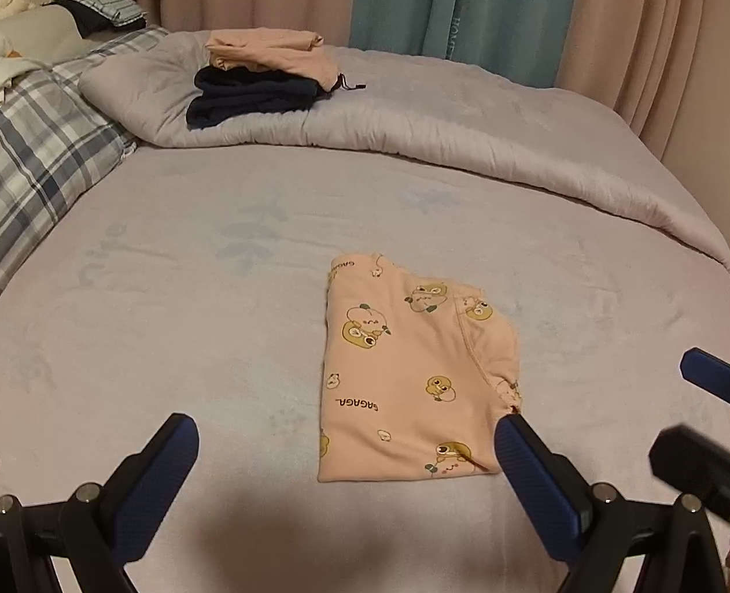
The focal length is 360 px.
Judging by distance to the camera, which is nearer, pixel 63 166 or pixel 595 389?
pixel 595 389

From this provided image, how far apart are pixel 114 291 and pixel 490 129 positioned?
71.2 cm

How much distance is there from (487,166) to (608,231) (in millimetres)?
272

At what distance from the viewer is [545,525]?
6.8 cm

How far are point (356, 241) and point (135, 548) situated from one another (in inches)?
16.34

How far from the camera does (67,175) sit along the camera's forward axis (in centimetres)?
42.7

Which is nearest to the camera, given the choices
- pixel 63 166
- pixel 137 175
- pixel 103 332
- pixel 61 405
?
pixel 61 405

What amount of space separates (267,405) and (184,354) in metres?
0.103

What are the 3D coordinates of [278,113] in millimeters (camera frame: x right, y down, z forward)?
(-158, -348, 595)

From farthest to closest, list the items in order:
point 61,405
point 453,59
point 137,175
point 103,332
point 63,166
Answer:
point 453,59 > point 137,175 > point 63,166 > point 103,332 > point 61,405

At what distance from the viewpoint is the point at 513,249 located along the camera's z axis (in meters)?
0.473

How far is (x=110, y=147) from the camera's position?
53.1 cm

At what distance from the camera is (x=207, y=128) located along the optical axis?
1.933ft

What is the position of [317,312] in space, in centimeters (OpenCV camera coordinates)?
(-4.9, 1.7, 36.6)

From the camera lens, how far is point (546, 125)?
2.536 feet

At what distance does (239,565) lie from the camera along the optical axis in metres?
0.189

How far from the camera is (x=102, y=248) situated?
0.399 meters

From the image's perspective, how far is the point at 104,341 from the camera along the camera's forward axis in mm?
306

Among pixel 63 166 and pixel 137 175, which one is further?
pixel 137 175

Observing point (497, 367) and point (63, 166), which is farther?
point (63, 166)

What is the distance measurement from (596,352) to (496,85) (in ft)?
3.155

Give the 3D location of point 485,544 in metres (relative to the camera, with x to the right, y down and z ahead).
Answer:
(0.096, 0.189, 0.214)

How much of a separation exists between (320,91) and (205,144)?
0.245 m
